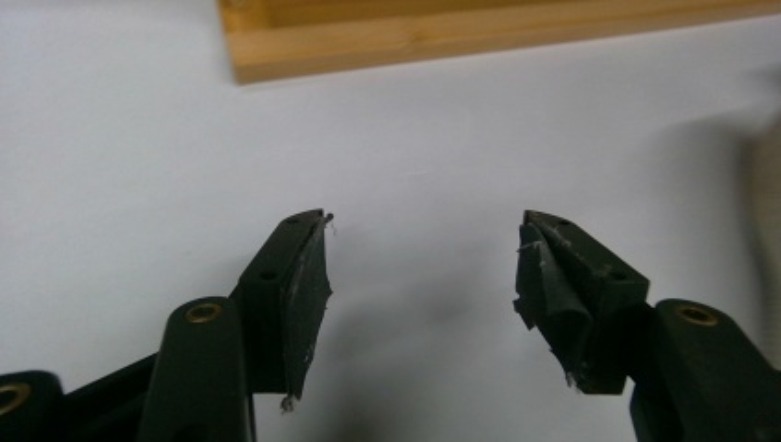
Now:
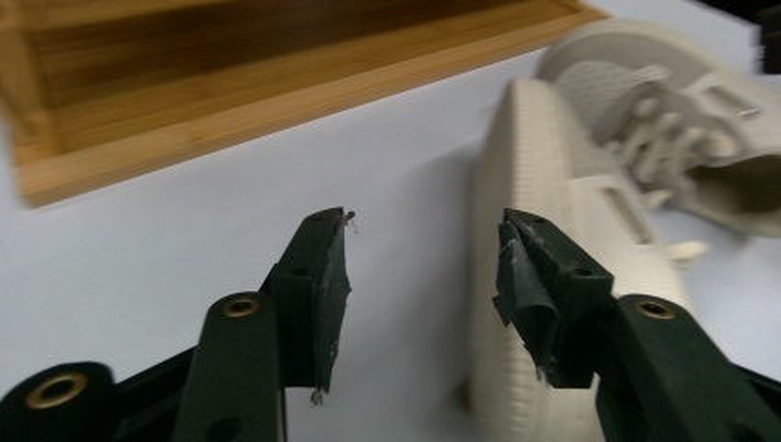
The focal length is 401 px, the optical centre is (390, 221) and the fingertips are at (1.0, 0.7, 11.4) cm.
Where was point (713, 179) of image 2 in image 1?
out of view
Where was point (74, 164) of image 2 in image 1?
[283, 42]
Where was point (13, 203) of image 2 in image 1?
[219, 74]
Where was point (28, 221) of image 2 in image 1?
[233, 100]
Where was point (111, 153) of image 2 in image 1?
[322, 37]
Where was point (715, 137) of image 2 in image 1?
out of view
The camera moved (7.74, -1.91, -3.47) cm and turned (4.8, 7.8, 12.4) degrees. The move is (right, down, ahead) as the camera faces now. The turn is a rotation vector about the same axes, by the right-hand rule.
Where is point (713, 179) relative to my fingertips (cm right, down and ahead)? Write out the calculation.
In image 1: out of view, so can't triangulate
Depth ≈ 25.0 cm
Right of the camera ≈ 20.4 cm
Down from the camera ≈ -2.6 cm
Offset = (right, down, depth) − fingertips = (20.4, -2.6, 25.0) − (1.0, 0.7, 11.4) = (19.4, -3.3, 13.6) cm
Is that point where the fingertips would close? no
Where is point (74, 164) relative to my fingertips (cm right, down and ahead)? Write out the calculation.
In image 1: (283, 42)
Lens distortion: small
Without the rotation = (283, 42) rotated by (-4.8, -7.8, -12.4) degrees = (193, 106)
Shift in x = 193 − 74 = 119 px
Pixels from centre = 193 − 390 = -197 px
Depth = (focal length × move right − pixels from centre × move ahead) / shift = (401 × 7.74 − (-197) × (-3.47)) / 119 = (3103.74 − 683.59) / 119 = 2420.15 / 119 = 20.3 cm
Right of the camera ≈ -16.2 cm
Down from the camera ≈ -2.9 cm
Offset = (right, down, depth) − fingertips = (-16.2, -2.9, 20.3) − (1.0, 0.7, 11.4) = (-17.2, -3.6, 8.9) cm
Is that point where the fingertips would close? no
